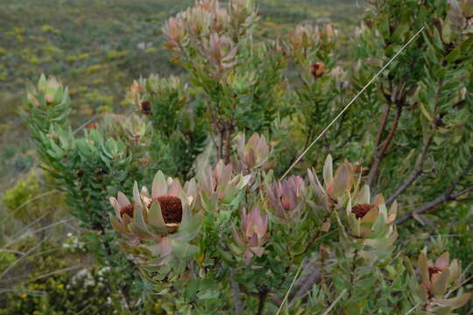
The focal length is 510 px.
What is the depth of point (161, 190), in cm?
70.3
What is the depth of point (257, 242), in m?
0.713
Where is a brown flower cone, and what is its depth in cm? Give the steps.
Location: (170, 208)
Edge pixels: (162, 196), (179, 222)
Apparent size = √((179 - 162)² + (222 - 196)²) = 31 px
Physical size ≈ 4.1 cm
Depth = focal length × physical size / apparent size = 510 × 4.1 / 31 = 67.5 cm
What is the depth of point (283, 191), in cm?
73.1
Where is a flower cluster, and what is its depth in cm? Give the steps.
Location: (158, 220)
Edge pixels: (130, 252), (193, 180)
Apparent size = √((193 - 130)² + (252 - 180)²) = 96 px
Physical size ≈ 12.3 cm
Depth = focal length × physical size / apparent size = 510 × 12.3 / 96 = 65.3 cm
